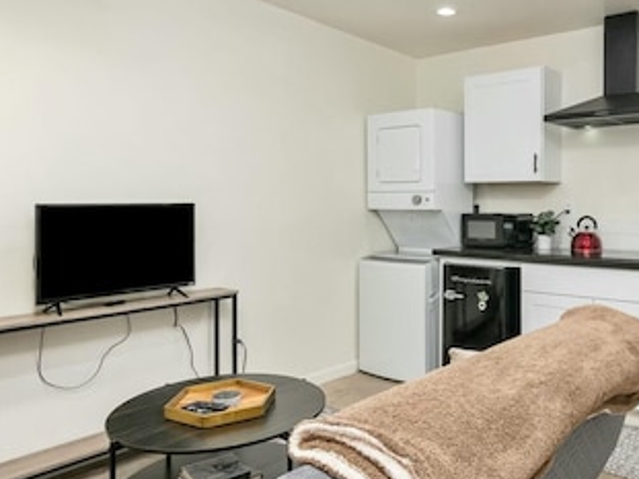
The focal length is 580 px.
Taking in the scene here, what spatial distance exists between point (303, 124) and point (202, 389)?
213cm

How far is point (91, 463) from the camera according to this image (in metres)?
3.08

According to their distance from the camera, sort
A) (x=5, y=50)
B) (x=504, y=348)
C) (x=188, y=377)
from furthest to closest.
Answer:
1. (x=188, y=377)
2. (x=5, y=50)
3. (x=504, y=348)

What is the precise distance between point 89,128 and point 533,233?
2.86 m

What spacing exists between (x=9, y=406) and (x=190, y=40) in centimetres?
206

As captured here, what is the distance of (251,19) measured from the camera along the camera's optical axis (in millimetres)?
3761

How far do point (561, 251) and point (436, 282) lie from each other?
94 cm

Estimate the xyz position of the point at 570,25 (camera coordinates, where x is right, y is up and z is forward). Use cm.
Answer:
(179, 152, 387)

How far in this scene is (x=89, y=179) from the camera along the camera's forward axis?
10.4 ft

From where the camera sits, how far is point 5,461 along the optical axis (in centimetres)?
295

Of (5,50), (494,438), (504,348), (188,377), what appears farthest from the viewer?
(188,377)

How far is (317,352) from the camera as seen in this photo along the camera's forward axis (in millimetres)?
4232

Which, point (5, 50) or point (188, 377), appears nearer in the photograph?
point (5, 50)

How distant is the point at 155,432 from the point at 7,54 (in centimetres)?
186

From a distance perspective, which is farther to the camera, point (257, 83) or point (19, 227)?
point (257, 83)

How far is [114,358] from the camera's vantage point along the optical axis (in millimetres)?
3286

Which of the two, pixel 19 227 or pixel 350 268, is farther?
pixel 350 268

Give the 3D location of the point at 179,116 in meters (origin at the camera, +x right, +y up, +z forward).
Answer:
(-0.75, 0.70, 3.47)

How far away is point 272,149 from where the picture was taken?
392 cm

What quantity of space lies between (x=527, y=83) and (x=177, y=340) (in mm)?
2787

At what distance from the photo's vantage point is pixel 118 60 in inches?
128

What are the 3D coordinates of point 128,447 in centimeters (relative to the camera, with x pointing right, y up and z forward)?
(-59, -67, 206)

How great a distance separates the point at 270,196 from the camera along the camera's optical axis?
3918 mm
